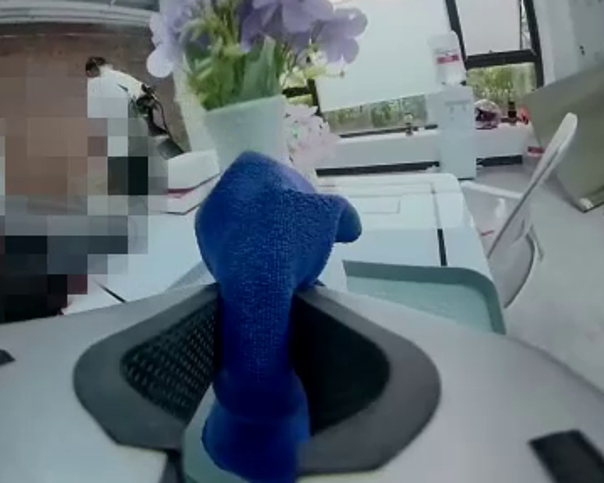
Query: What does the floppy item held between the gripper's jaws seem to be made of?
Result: Terry fabric
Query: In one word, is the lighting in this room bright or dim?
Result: Bright
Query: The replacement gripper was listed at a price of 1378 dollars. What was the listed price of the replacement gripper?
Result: 1378 dollars
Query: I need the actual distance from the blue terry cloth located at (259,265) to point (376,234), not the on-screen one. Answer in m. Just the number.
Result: 0.31
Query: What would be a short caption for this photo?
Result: Gripper holding a blue cloth
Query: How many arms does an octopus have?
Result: Eight arms
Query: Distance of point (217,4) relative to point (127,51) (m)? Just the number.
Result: 3.75
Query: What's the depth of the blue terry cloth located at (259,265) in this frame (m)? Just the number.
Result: 0.09
